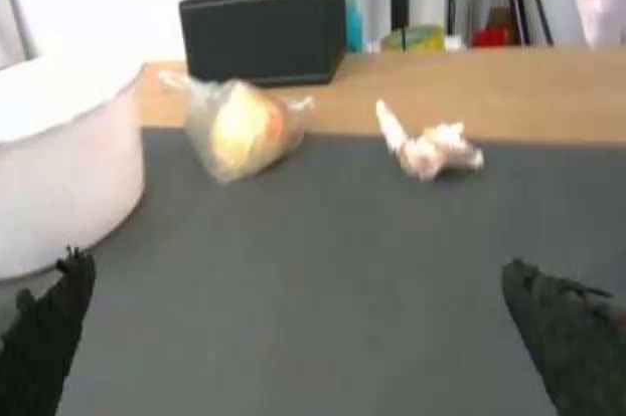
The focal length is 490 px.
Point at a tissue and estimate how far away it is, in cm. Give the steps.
Location: (430, 149)
Edges: (381, 134), (482, 163)
Apparent size = √((482 - 381)² + (163 - 134)²) = 105 px
Actual size ≈ 8.5 cm
Depth = focal length × actual size / apparent size = 490 × 8.5 / 105 = 39.7 cm
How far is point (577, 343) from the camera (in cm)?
9.5
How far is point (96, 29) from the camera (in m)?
0.931
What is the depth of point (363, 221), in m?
0.388
